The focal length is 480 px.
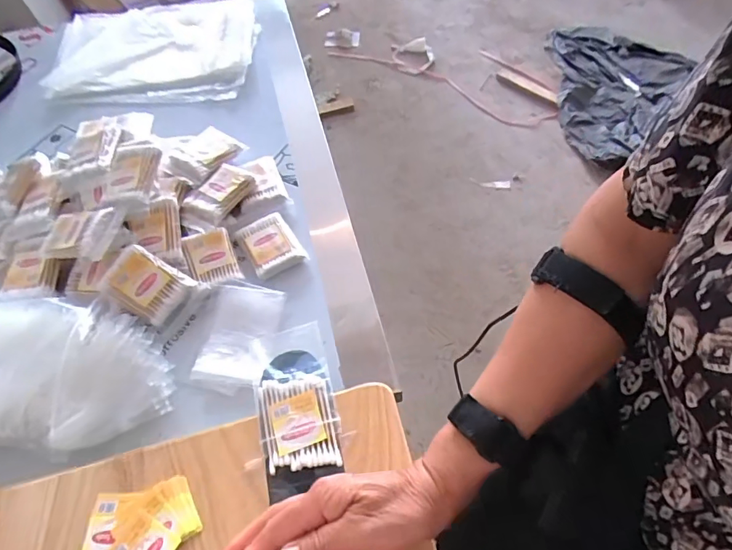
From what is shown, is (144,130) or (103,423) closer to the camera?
(103,423)

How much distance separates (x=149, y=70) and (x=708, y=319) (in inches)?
31.93

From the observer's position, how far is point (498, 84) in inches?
53.90

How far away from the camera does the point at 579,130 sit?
1231 mm

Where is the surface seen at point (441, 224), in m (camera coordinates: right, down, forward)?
(0.186, -0.123, 1.159)

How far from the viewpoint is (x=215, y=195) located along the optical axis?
576 mm

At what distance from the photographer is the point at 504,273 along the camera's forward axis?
1.054 meters

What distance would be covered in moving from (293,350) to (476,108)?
108.7 cm

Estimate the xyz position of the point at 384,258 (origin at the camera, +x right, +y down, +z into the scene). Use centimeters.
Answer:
(4.6, -3.8, 111.9)

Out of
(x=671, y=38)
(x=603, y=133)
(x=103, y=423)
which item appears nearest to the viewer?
(x=103, y=423)

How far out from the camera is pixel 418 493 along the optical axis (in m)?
0.295

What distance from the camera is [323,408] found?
40.2cm

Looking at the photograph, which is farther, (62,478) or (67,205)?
(67,205)

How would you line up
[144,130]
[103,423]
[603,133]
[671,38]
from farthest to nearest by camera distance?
[671,38] → [603,133] → [144,130] → [103,423]

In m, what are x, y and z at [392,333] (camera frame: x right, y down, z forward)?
(0.058, 0.123, 1.004)

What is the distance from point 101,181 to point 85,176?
0.079 ft

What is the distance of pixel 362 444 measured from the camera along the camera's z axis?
0.386 meters

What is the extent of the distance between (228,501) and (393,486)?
5.93 inches

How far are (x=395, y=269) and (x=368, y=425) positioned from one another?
72.9 cm

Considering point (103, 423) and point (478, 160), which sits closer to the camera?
point (103, 423)

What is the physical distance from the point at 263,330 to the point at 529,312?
0.302 meters

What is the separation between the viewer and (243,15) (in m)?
0.791

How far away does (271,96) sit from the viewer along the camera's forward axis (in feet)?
2.470
